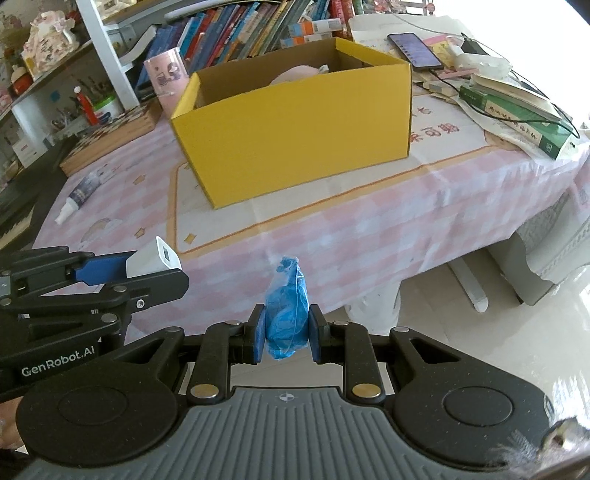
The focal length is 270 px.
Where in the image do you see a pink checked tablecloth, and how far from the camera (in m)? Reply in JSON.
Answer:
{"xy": [332, 236], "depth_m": 0.267}

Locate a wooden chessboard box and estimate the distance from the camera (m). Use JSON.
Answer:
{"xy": [110, 136], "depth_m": 0.518}

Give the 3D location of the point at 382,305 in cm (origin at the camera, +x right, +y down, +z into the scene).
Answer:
(25.8, 15.7, 68.7)

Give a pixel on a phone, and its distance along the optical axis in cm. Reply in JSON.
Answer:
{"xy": [412, 50], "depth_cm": 44.4}

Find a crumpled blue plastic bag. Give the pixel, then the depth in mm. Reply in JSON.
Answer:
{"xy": [287, 314], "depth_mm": 133}

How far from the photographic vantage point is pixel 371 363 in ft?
0.221

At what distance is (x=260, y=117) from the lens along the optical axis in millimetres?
231

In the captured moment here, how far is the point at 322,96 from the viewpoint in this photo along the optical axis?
22.5cm

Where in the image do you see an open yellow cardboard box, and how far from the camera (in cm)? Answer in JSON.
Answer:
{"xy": [295, 136], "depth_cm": 25.3}

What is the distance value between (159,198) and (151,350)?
31.7 centimetres

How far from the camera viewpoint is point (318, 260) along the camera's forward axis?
11.25 inches

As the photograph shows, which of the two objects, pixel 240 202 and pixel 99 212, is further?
pixel 99 212

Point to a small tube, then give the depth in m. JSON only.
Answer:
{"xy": [79, 195], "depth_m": 0.399}

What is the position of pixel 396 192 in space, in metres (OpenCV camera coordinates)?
(0.116, -0.055, 0.266)

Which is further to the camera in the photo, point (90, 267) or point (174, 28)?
point (174, 28)

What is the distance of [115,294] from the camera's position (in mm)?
109

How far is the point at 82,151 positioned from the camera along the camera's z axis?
1.699 feet

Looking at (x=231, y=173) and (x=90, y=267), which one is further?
(x=231, y=173)

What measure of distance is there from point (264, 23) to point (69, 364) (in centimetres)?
85.5

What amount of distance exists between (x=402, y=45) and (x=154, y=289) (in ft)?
2.167

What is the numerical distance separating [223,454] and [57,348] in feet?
0.241

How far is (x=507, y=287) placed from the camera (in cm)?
84.7

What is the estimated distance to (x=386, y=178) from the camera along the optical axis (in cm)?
28.1
